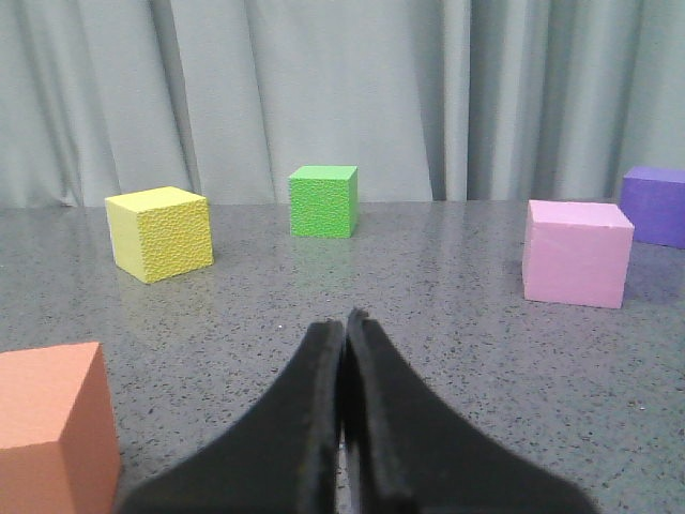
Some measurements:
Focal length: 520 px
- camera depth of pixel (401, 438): 7.0 centimetres
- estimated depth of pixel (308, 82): 61.1 centimetres
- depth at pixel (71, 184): 64.9 centimetres
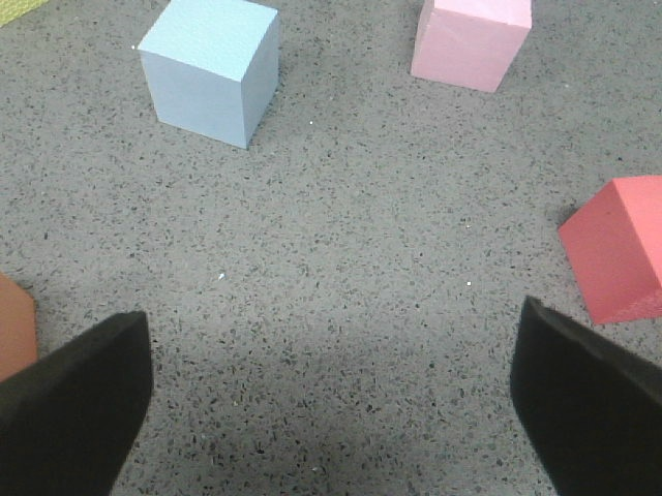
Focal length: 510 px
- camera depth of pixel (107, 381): 8.2 centimetres
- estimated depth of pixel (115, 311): 26.6 centimetres
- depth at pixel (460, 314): 28.6 centimetres
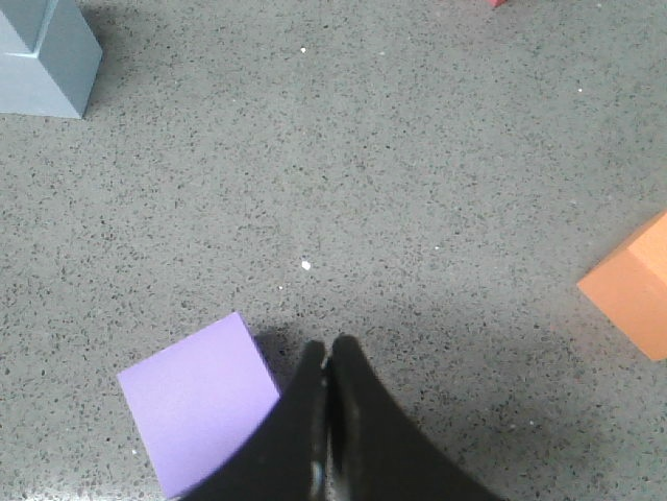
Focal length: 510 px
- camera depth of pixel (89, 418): 28.5 centimetres
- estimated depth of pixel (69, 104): 34.5 centimetres
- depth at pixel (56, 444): 28.0 centimetres
